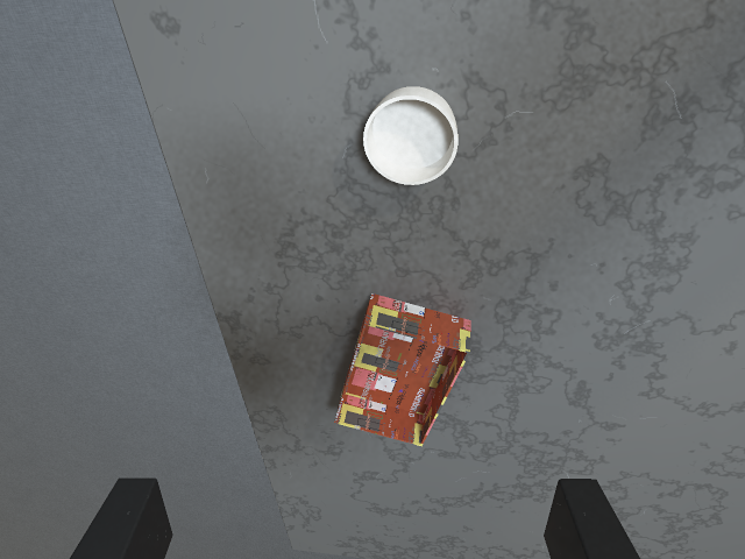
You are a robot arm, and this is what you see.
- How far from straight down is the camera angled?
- 40 deg
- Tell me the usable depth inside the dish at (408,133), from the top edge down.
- 14 millimetres
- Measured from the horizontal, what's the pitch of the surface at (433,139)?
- 0 deg
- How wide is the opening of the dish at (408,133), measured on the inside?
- 47 millimetres
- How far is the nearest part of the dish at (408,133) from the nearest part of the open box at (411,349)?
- 101 millimetres
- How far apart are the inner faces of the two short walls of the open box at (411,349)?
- 113 millimetres
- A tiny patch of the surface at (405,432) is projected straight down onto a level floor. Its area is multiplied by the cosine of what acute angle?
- 90 deg
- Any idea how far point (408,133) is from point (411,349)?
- 174 millimetres
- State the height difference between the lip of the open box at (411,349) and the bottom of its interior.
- 30 millimetres
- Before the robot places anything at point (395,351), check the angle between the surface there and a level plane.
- 0 deg
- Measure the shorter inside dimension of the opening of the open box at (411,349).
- 70 millimetres
